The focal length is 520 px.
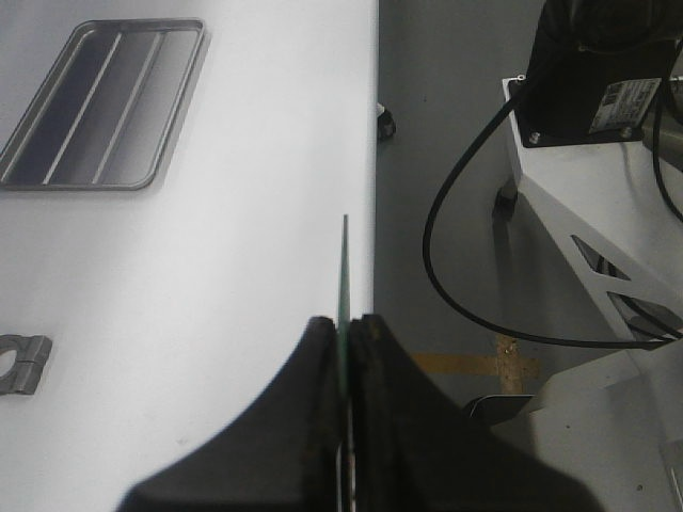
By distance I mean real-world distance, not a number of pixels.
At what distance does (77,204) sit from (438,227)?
961 millimetres

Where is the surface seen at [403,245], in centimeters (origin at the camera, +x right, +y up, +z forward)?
(14.9, -3.3, 126.1)

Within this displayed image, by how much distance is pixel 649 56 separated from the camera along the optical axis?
346 millimetres

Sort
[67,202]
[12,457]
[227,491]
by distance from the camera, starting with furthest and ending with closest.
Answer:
[67,202], [12,457], [227,491]

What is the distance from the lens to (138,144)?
0.468m

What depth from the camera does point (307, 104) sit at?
484mm

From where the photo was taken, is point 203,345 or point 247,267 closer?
point 203,345

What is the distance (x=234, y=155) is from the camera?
45.4cm

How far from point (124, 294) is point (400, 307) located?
847mm

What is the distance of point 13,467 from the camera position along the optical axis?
31.7 cm

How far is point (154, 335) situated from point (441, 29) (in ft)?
5.314

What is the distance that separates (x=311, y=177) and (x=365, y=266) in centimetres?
9.8

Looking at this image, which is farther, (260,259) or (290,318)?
(260,259)

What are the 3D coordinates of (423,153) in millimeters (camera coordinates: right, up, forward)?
(221, 216, 1427)

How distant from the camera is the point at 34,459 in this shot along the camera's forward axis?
31.9cm

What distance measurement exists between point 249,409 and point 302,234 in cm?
32.0

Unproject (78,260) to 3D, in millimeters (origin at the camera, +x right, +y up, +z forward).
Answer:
(-201, -22, 402)

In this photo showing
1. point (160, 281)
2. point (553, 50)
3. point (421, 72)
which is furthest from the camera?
point (421, 72)

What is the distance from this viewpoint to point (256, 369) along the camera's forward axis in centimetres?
34.0

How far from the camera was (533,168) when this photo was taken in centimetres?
41.1

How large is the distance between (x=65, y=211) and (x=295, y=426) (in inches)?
16.61

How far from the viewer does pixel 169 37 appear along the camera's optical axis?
55.9 cm

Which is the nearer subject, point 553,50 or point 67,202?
point 553,50
